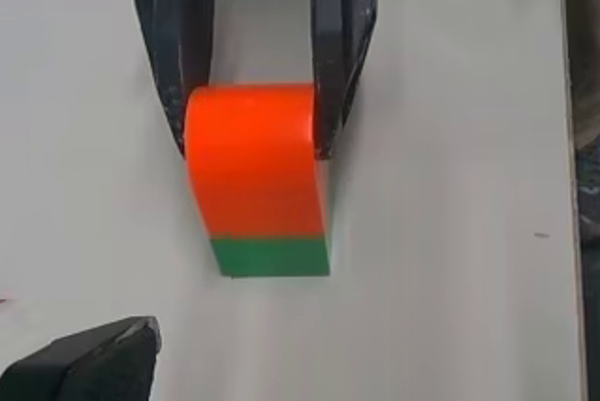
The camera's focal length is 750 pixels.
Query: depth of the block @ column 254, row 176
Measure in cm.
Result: Approximately 17.6 cm
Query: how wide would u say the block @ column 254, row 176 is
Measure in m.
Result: Approximately 0.032 m
